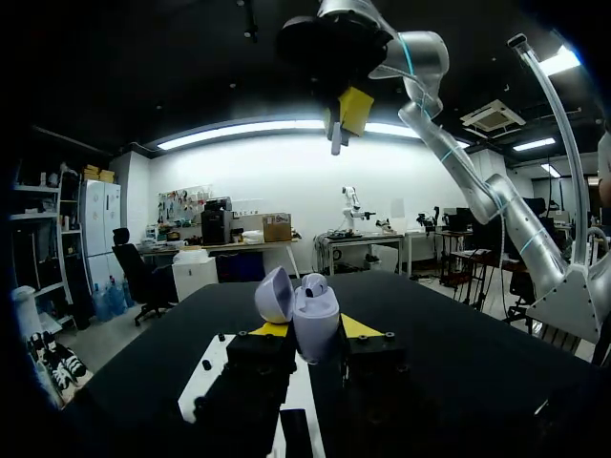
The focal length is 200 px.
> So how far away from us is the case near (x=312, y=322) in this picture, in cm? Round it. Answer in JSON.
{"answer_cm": 9}
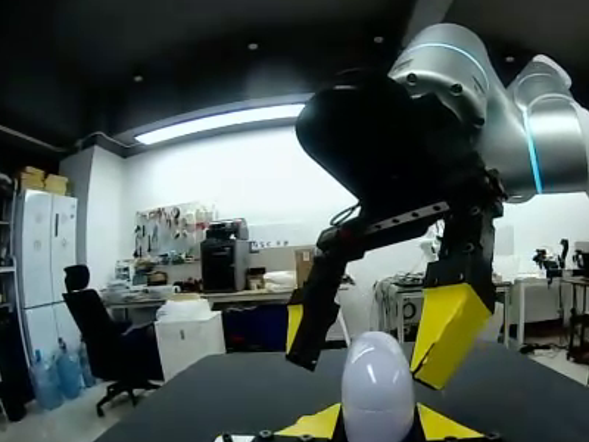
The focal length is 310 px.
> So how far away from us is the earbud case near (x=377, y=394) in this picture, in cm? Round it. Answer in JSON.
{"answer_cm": 8}
